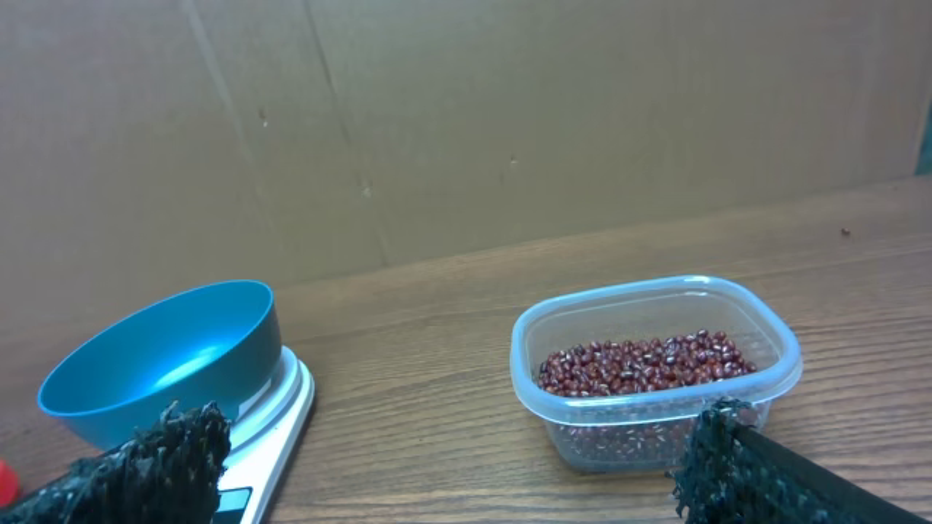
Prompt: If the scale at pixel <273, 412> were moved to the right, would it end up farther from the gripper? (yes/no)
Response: No.

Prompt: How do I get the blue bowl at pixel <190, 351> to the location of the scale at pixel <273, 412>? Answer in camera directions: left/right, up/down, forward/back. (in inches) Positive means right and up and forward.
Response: (4, -1, -3)

